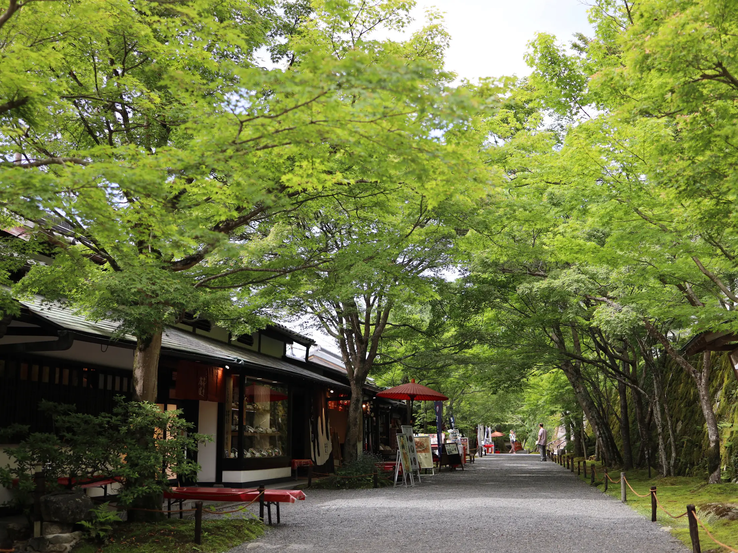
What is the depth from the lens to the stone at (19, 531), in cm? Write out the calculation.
Edge pixels: (6, 531), (30, 526)
Physical size across the line of sight ≈ 29.0 cm
Size in the image = sqrt((30 - 6)^2 + (531 - 526)^2) = 25 px
Focal length ≈ 600 px
Depth = focal length * physical size / size in the image = 600 * 29.0 / 25 = 696.0 cm
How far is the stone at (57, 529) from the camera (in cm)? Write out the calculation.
Edge pixels: (42, 528), (73, 528)
Physical size across the line of sight ≈ 37.7 cm
Size in the image = 73 - 42 = 31 px
Depth = focal length * physical size / size in the image = 600 * 37.7 / 31 = 729.7 cm
